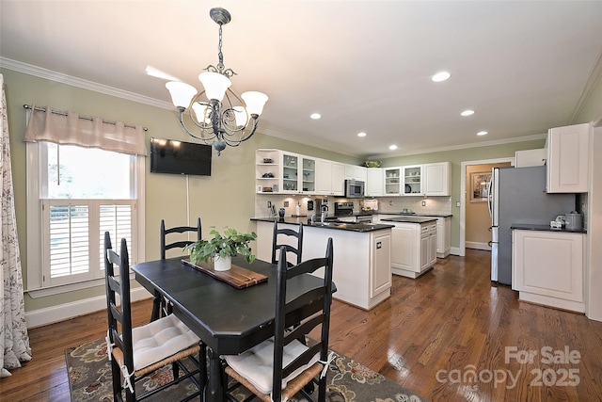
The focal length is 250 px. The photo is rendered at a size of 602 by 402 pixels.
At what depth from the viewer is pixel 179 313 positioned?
1.35m

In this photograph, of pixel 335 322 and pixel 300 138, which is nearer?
pixel 335 322

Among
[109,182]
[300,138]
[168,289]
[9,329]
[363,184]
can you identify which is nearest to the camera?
[168,289]

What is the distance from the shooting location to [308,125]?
4.26 m

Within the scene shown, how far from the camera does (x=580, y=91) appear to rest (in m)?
2.79

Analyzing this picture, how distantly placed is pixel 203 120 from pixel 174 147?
1.29 meters

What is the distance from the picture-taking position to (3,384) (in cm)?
176

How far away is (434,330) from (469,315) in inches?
25.3

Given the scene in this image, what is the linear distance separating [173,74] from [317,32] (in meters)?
1.56

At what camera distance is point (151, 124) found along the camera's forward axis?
317cm

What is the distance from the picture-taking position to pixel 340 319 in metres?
2.76

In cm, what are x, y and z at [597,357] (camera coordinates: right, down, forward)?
(245, 129, 207)

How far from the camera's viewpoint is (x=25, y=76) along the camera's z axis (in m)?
2.40

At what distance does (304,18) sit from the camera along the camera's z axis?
1713 mm

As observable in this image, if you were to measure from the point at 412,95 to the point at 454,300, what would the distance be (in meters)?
2.63

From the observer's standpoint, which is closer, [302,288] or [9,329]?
[302,288]

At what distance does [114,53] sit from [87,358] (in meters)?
2.56

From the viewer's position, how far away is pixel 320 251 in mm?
3361

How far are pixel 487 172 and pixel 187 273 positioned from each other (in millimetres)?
7335

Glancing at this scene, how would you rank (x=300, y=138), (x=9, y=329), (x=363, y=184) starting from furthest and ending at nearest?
(x=363, y=184)
(x=300, y=138)
(x=9, y=329)

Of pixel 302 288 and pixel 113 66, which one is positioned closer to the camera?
pixel 302 288

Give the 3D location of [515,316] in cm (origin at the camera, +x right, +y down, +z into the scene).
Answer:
(239, 129, 279)

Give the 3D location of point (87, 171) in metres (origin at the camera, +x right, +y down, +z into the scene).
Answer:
(-2.33, -0.32, 2.73)
